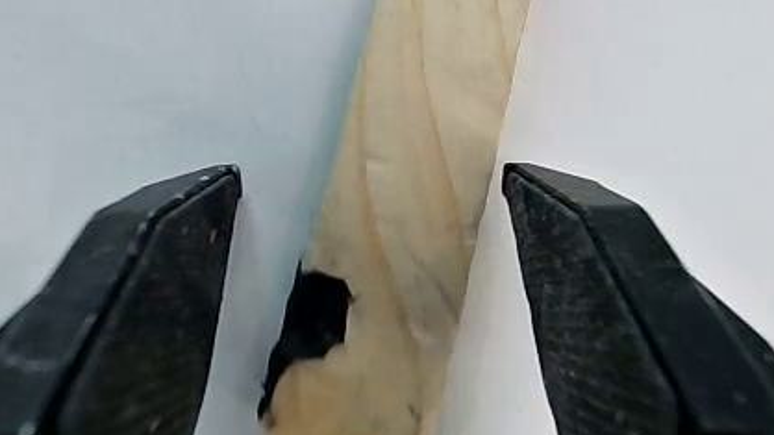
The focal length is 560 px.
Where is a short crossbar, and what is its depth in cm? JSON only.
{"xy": [454, 17], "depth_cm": 10.3}
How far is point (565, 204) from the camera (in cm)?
7.5
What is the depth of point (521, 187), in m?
0.089
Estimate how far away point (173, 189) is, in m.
0.082
